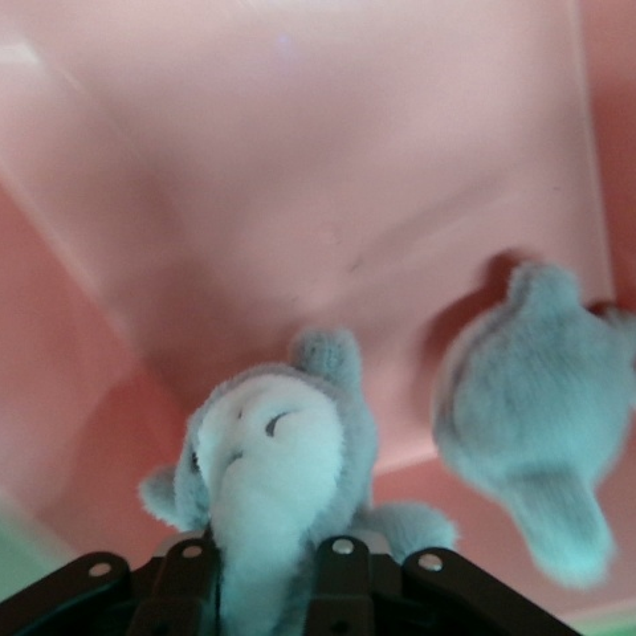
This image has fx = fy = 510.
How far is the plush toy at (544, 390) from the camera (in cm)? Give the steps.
Real span ~ 9.6 cm
Edges: (512, 516), (574, 279)
Span in pixels = sqrt((574 - 512)**2 + (516 - 279)**2) = 245 px
Depth = focal length * real span / span in pixels = 510 * 9.6 / 245 = 20.0 cm
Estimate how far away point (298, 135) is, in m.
0.199
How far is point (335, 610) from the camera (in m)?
0.089
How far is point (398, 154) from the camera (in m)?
0.204
